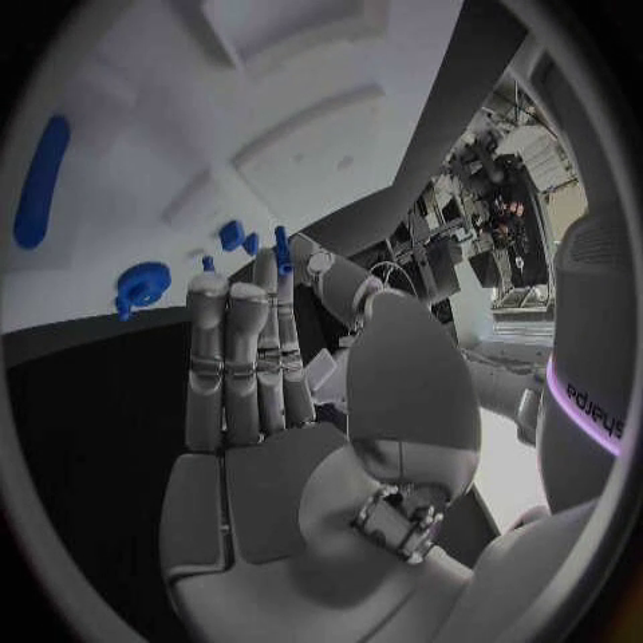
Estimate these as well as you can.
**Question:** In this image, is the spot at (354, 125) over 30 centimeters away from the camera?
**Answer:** No.

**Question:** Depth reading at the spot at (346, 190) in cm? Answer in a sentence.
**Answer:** It's 20.3 centimeters away.

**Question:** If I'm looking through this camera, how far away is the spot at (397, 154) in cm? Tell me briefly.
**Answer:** Maybe 16.1 centimeters.

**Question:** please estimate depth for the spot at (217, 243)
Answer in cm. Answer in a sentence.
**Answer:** The spot at (217, 243) sits about 17.7 centimeters away.

